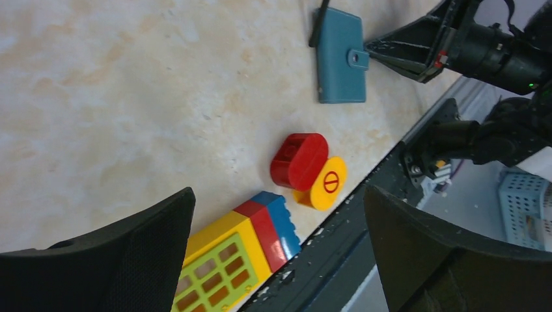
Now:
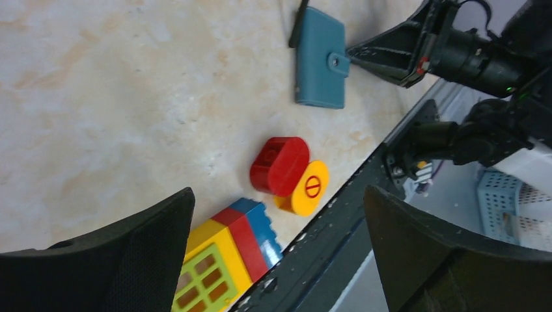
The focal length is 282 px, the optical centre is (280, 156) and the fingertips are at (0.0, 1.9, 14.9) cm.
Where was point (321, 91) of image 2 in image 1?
[341, 88]
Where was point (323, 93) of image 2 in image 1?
[344, 90]
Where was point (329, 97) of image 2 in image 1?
[349, 94]
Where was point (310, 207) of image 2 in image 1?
[328, 202]
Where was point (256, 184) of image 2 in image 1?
[277, 178]
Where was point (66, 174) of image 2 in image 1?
[104, 164]
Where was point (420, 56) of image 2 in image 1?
[439, 50]
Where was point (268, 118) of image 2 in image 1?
[289, 115]
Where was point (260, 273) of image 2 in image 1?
[279, 263]
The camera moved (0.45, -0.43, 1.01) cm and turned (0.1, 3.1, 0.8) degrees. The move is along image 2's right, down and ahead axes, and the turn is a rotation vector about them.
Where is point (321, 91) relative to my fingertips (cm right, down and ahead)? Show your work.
Same point in image 1: (341, 88)
Lens distortion: small
Corrected for the turn = (341, 88) rotated by (-0.1, -3.1, -0.8) degrees = (324, 88)
Shift in x = 324 − 321 = 3 px, too small to triangulate
Depth by eye ≈ 31.5 cm
Right of the camera = (x − centre x) × depth ÷ focal length = (321 − 280) × 31.5 ÷ 282 = 4.6 cm
Down from the camera = (y − centre y) × depth ÷ focal length = (91 − 156) × 31.5 ÷ 282 = -7.3 cm
Offset = (right, down, depth) − fingertips = (4.6, -7.3, 31.5) − (0.0, 1.9, 14.9) = (4.6, -9.2, 16.6) cm
Would the fingertips close on that exact spot? no
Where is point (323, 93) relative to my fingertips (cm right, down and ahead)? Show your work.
Same point in image 1: (344, 90)
Lens distortion: small
Corrected for the turn = (344, 90) rotated by (-0.1, -3.1, -0.8) degrees = (327, 90)
Shift in x = 327 − 323 = 4 px, too small to triangulate
Depth by eye ≈ 31.8 cm
Right of the camera = (x − centre x) × depth ÷ focal length = (323 − 280) × 31.8 ÷ 282 = 4.8 cm
Down from the camera = (y − centre y) × depth ÷ focal length = (93 − 156) × 31.8 ÷ 282 = -7.1 cm
Offset = (right, down, depth) − fingertips = (4.8, -7.1, 31.8) − (0.0, 1.9, 14.9) = (4.8, -9.0, 16.9) cm
Would the fingertips close on that exact spot? no
